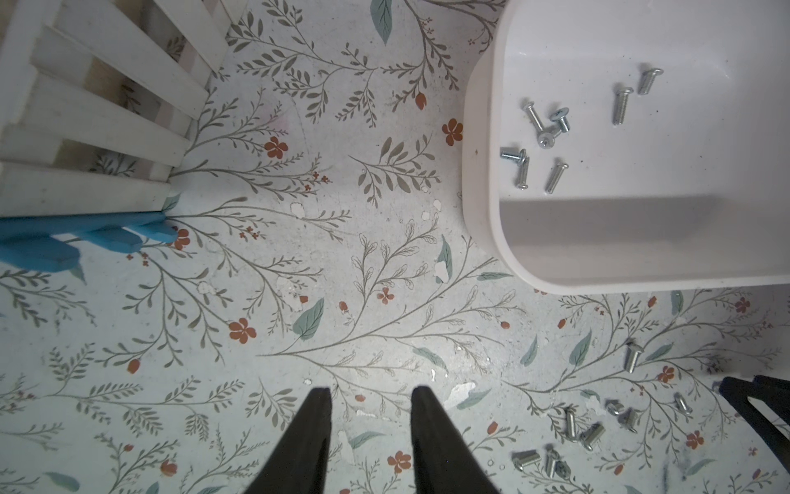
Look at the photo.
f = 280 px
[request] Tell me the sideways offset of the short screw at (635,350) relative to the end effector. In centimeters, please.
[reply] Best guess: 21.6 cm to the right.
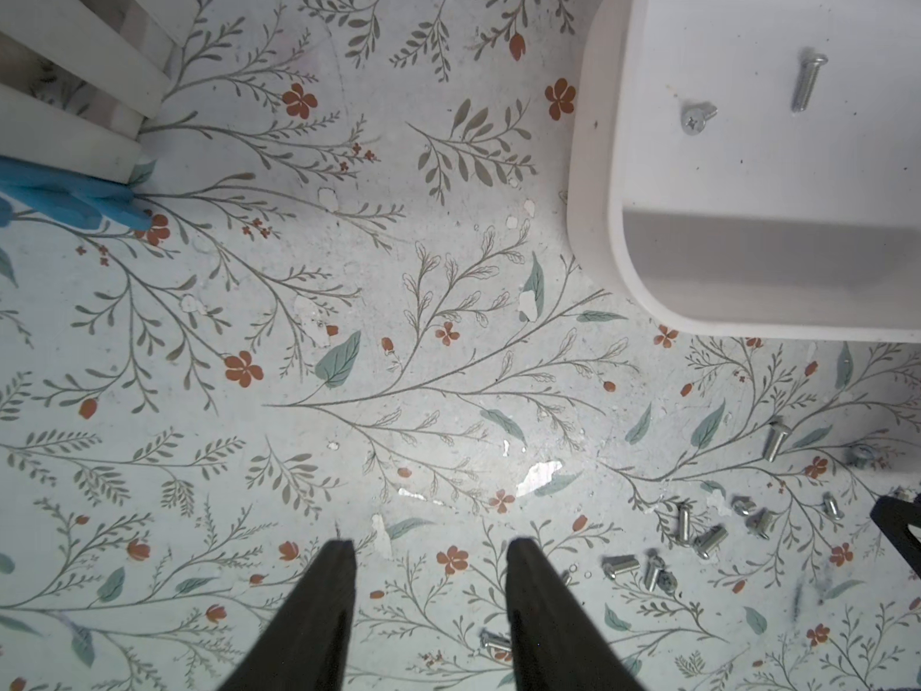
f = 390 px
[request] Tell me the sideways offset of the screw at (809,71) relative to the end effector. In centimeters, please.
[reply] Best guess: 18.6 cm to the right.
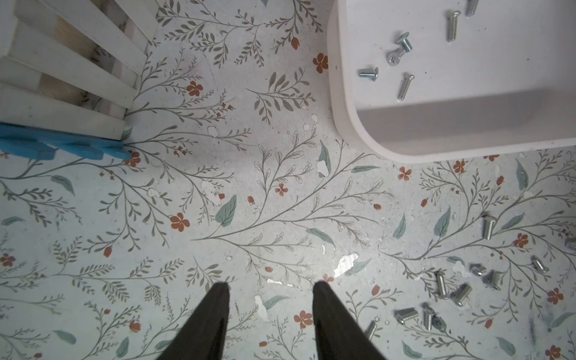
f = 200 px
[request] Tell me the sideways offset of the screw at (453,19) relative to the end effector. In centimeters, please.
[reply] Best guess: 16.7 cm to the right.
